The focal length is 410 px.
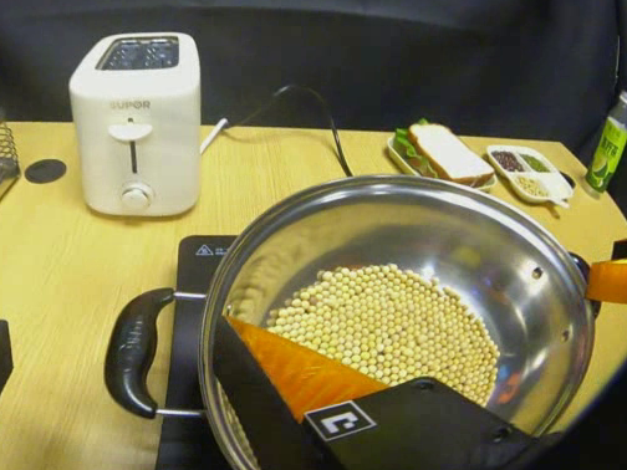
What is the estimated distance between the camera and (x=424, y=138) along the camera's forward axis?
58.8 cm

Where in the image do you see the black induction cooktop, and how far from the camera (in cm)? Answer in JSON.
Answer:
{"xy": [197, 267], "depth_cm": 29.8}

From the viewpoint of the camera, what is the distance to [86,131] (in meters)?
0.301

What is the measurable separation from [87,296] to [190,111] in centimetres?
20.8

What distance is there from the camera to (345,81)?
0.672m

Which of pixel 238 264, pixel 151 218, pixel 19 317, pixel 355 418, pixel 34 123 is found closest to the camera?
pixel 355 418

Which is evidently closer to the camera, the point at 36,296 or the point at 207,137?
the point at 36,296

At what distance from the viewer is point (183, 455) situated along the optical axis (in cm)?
19.4

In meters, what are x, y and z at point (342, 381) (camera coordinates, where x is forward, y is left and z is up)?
(0.121, -0.014, -0.052)

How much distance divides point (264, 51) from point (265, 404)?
618mm

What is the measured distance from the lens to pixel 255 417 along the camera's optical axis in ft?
0.370

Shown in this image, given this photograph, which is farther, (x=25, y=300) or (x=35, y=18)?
(x=35, y=18)

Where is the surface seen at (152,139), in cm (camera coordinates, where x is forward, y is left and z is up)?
(31.9, 14.0, 9.6)

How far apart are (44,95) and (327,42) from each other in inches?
19.70

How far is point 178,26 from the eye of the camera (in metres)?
0.508

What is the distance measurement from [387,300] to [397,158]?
14.17 inches

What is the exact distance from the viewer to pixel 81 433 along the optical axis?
0.680 ft

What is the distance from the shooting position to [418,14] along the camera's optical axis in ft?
2.079
